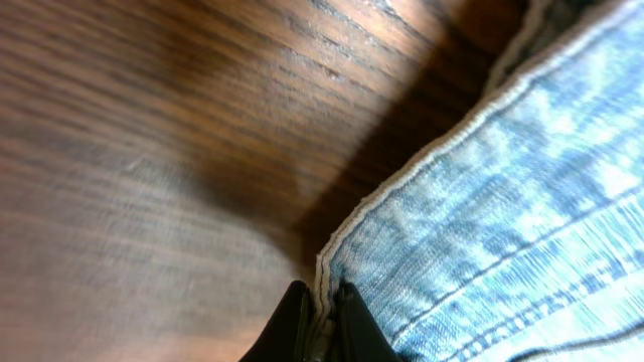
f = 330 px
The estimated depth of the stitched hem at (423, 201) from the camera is 8.8 cm.
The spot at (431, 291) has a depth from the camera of 10.0 cm.
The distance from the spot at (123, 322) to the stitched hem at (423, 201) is 10.2 cm.
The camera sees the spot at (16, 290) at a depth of 9.2 cm.
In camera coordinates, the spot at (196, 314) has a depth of 10.9 cm.
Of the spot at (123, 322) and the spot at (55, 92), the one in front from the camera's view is the spot at (55, 92).
